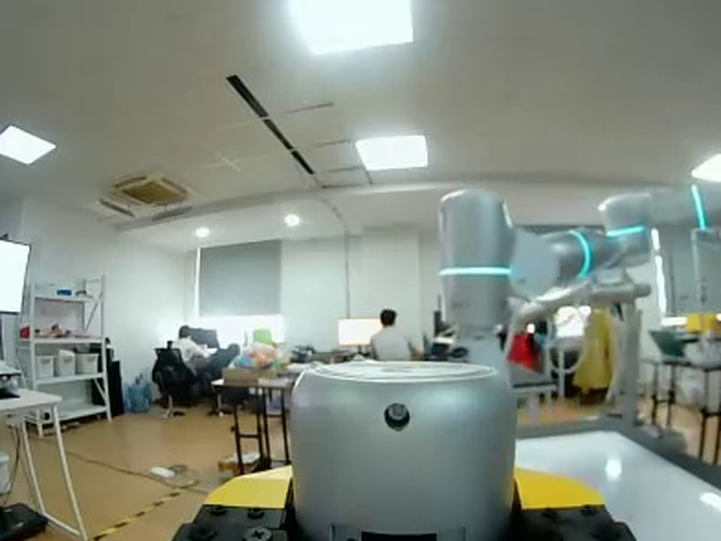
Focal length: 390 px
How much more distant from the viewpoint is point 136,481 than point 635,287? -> Around 0.29 meters
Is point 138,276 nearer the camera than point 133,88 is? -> No
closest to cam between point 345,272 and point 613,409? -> Point 613,409
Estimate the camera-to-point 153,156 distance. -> Around 3.10 meters
